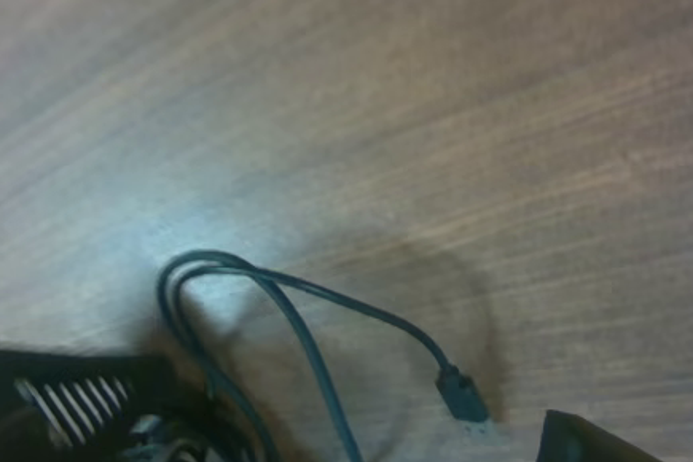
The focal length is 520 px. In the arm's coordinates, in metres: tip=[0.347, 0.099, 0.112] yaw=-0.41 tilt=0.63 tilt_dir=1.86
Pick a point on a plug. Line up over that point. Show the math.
Plug: pixel (456, 386)
Spot straight below the gripper: (433, 348)
Offset right in the picture: about 0.010 m
Offset up in the picture: about -0.011 m
Picture right, in the arm's axes = (cos(yaw), sin(yaw)) = (cos(-0.41), sin(-0.41)) = (0.917, -0.399)
Picture up, in the arm's axes = (-sin(yaw), cos(yaw)) = (0.399, 0.917)
Move = offset right * picture right + offset up * picture up = 0.010 * (0.917, -0.399) + (-0.011) * (0.399, 0.917) = (0.005, -0.014) m
New position = tip + move = (0.347, 0.099) + (0.005, -0.014) = (0.352, 0.085) m
Distance to move = sqrt(0.005^2 + (-0.014)^2) = 0.015 m
Lined up to begin with (within 0.02 m)? 0.015 < 0.02, so yes
